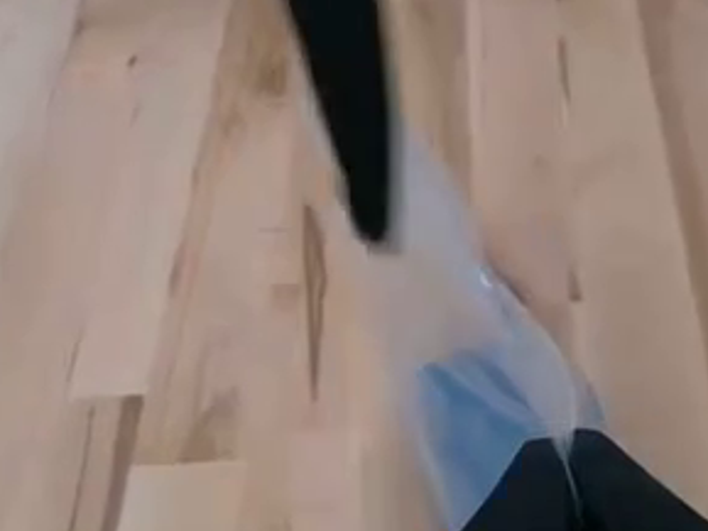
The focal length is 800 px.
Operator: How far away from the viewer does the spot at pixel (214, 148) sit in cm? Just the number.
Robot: 41.3
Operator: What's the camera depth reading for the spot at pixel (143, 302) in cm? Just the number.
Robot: 36.4
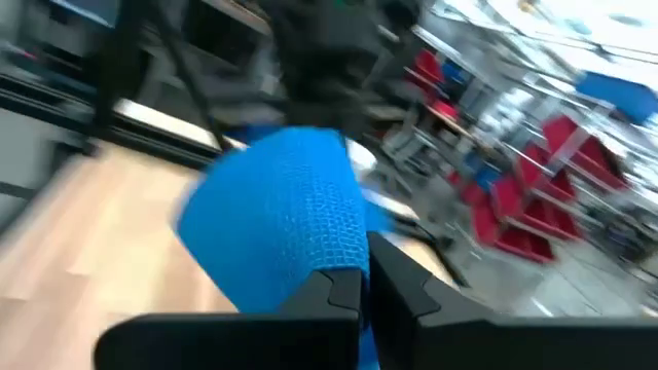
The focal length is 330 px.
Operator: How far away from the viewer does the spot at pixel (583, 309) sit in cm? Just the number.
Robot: 328.9
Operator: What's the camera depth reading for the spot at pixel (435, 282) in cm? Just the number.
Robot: 7.1
